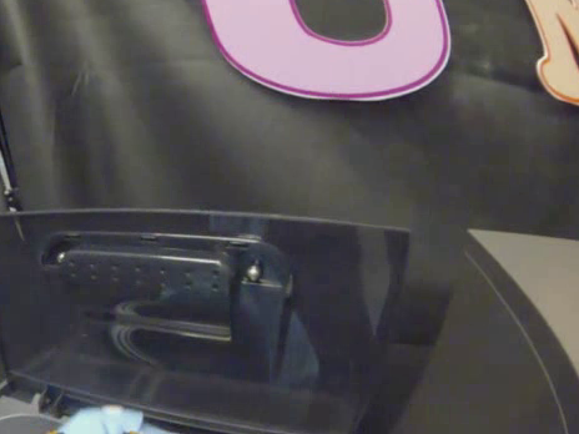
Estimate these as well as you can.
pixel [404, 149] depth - 17 inches
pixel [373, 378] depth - 11 inches
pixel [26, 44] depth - 14 inches
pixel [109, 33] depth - 16 inches
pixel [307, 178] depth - 18 inches
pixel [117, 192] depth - 19 inches
